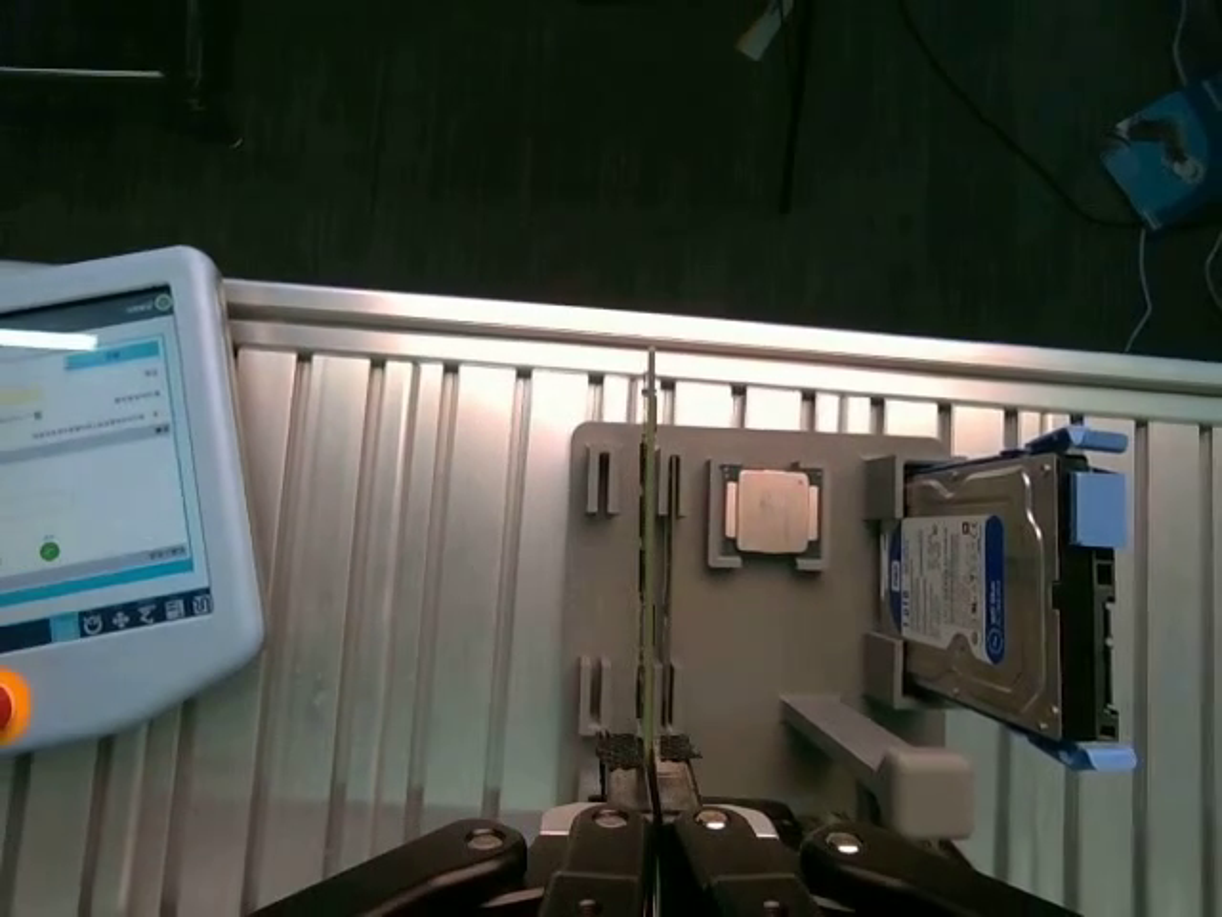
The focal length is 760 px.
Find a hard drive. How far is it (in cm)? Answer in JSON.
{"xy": [999, 587], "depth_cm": 29.1}
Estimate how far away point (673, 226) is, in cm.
128.8
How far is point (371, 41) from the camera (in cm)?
129.9
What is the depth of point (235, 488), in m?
0.361
